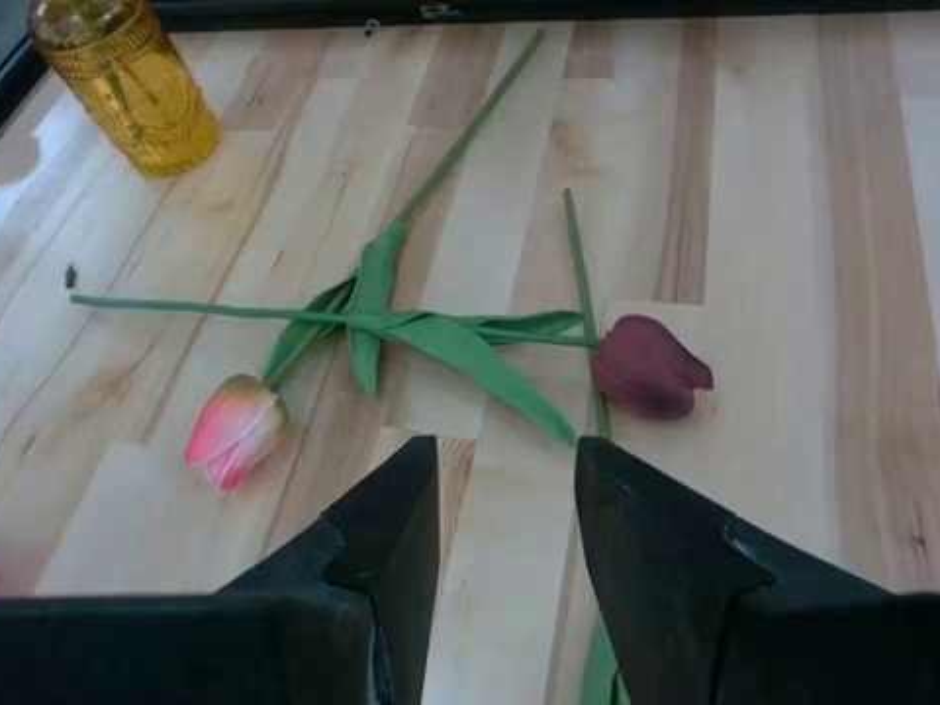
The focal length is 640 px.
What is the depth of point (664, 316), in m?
0.285
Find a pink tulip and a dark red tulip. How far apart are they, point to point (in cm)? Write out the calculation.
Pink tulip: pixel (235, 431), depth: about 26.1 cm
Dark red tulip: pixel (651, 367), depth: about 24.4 cm
Gap across the image: about 16.8 cm
Depth gap = 26.1 - 24.4 = 1.7 cm
Total distance = sqrt(gap across the image^2 + depth gap^2) = sqrt(16.8^2 + 1.7^2) = 16.9 cm
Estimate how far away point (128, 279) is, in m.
0.359
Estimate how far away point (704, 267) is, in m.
0.294
